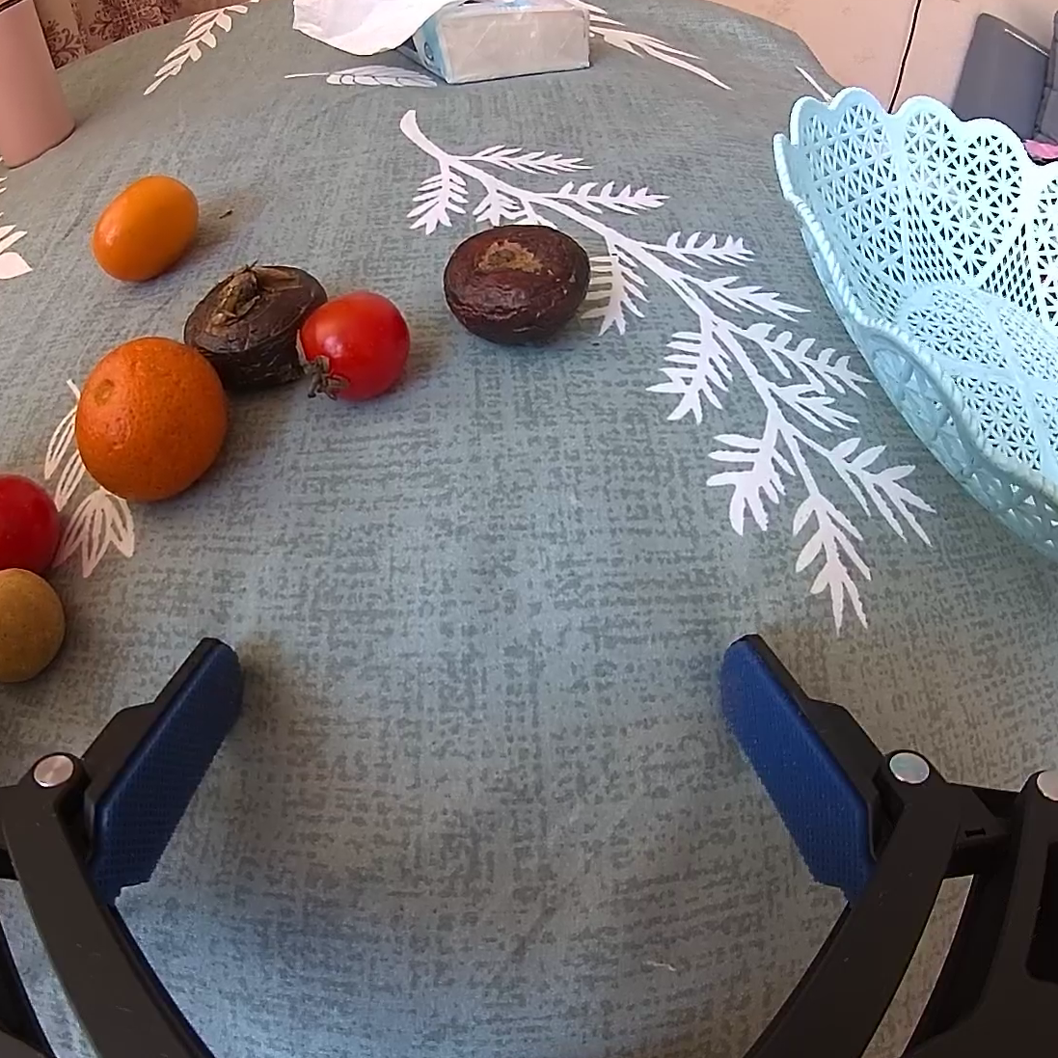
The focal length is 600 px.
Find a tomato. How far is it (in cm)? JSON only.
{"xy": [354, 340], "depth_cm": 13.6}
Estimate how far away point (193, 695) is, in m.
0.087
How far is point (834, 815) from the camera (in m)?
0.060
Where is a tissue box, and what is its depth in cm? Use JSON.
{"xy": [477, 40], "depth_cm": 25.4}
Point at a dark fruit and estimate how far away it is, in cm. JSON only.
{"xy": [515, 284], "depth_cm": 14.4}
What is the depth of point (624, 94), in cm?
26.2
